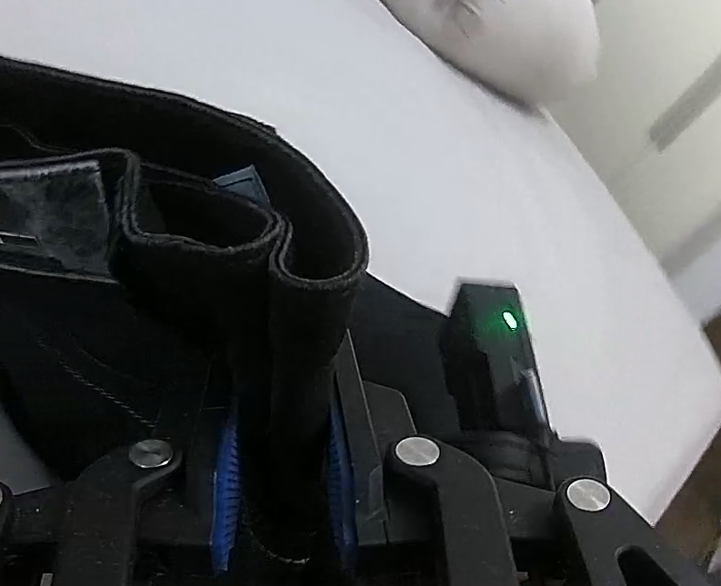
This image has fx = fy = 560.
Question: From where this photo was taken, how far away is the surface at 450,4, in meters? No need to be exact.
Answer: 1.36 meters or so.

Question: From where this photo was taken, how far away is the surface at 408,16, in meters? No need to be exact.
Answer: 1.40 meters or so.

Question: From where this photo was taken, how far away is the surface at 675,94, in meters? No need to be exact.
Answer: 2.30 meters or so.

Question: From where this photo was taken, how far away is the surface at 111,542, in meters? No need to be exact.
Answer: 0.06 meters or so.

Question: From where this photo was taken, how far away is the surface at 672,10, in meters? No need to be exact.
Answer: 2.23 meters or so.

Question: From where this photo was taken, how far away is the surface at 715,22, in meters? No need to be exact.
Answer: 2.11 meters or so.

